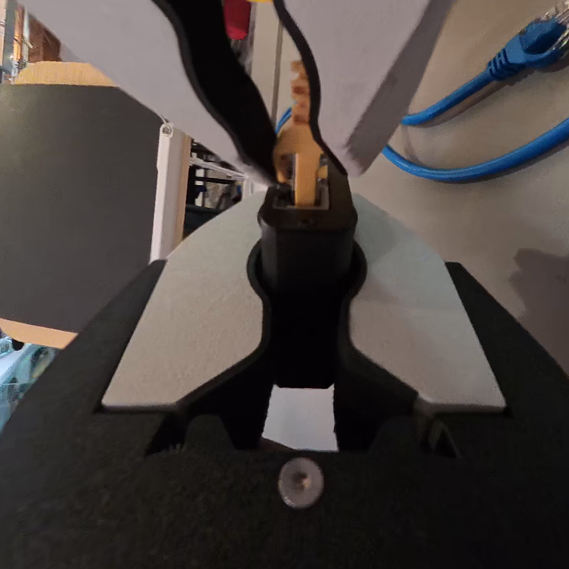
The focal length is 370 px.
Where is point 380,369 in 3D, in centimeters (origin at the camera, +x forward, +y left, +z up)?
(7.0, -1.8, -1.5)

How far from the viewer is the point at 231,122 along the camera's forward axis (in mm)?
66

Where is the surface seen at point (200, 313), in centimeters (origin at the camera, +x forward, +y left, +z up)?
(8.3, 1.8, -0.5)

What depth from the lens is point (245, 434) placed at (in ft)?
0.287

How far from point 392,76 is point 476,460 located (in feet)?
0.194

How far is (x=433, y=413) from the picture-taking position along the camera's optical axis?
64 millimetres

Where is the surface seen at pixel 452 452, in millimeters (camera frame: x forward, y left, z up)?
(60, -26, -25)

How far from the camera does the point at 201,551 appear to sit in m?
0.050

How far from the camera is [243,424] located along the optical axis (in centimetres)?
8.3

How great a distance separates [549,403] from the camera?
0.208 feet

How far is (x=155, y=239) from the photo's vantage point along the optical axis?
408mm

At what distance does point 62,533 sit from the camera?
2.04 inches

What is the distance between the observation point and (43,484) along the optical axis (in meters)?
0.060
